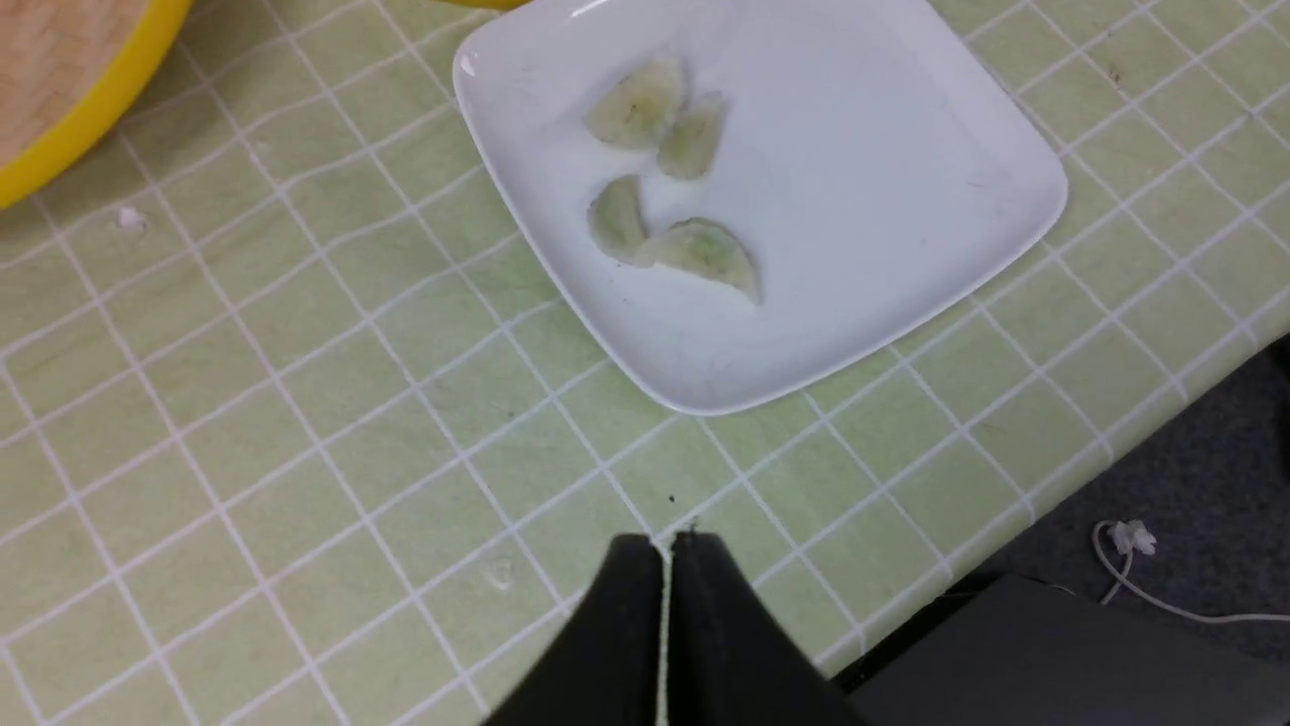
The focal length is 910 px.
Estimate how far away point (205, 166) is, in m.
0.44
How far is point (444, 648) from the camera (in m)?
0.38
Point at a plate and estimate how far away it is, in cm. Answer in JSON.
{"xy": [884, 185], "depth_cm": 44.7}
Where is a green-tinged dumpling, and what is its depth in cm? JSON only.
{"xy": [629, 119], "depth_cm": 43.2}
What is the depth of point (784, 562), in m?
0.39
